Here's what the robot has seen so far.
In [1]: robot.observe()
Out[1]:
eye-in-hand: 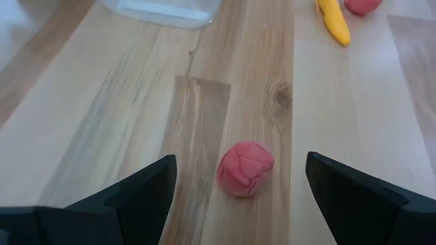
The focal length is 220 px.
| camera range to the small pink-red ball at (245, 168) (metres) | 0.106 |
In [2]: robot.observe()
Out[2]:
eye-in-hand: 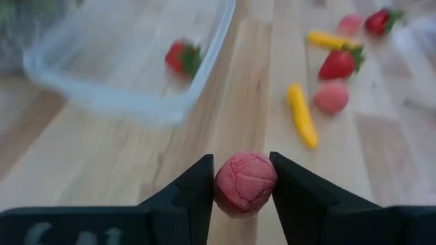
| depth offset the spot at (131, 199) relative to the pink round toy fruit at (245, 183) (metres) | 0.065 |
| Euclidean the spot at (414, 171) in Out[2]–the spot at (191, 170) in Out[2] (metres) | 0.204 |
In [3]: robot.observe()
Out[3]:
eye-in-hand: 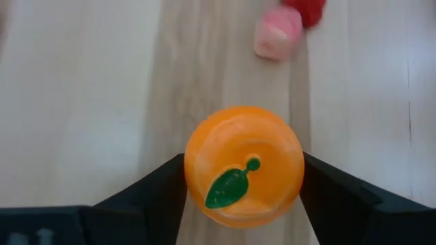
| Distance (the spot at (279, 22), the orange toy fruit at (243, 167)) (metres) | 0.090 |
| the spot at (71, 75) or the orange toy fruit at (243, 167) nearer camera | orange toy fruit at (243, 167) |
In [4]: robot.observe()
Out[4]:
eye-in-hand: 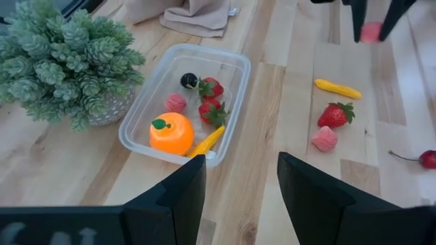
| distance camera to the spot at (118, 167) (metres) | 0.276 |
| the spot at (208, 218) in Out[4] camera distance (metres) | 0.244 |
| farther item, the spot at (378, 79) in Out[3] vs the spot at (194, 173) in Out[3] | spot at (378, 79) in Out[3] |
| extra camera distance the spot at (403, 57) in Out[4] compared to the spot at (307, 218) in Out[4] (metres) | 0.302 |
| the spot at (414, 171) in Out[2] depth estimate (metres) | 0.185 |
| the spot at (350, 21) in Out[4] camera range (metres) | 0.433 |
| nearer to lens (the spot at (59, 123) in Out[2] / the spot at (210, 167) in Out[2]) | spot at (210, 167) in Out[2] |
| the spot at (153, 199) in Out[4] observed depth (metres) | 0.062 |
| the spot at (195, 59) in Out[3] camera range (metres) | 0.143 |
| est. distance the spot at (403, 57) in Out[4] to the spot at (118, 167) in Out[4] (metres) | 0.487 |
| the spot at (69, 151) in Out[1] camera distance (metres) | 0.128 |
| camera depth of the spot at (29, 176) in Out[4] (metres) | 0.270 |
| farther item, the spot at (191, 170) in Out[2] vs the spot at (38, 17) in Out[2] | spot at (38, 17) in Out[2] |
